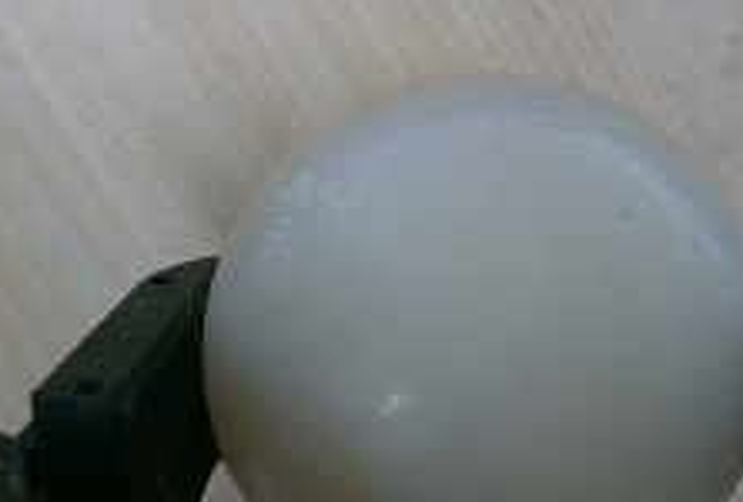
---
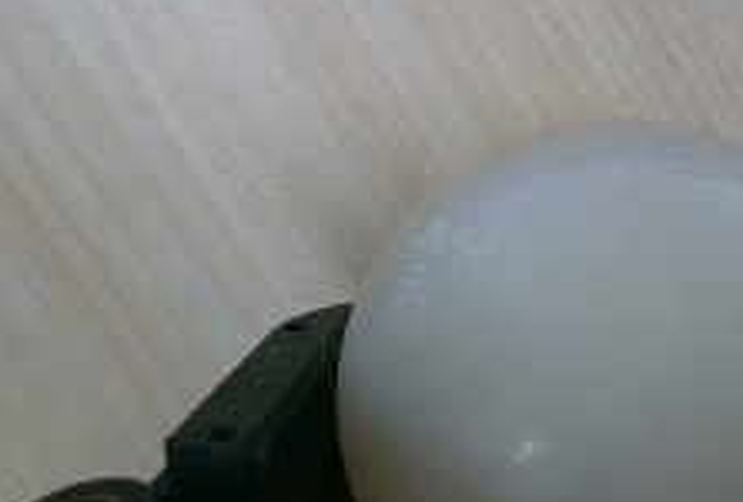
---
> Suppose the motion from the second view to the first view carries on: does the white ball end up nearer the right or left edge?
Left
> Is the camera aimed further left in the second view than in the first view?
Yes
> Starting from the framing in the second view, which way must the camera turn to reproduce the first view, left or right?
Right
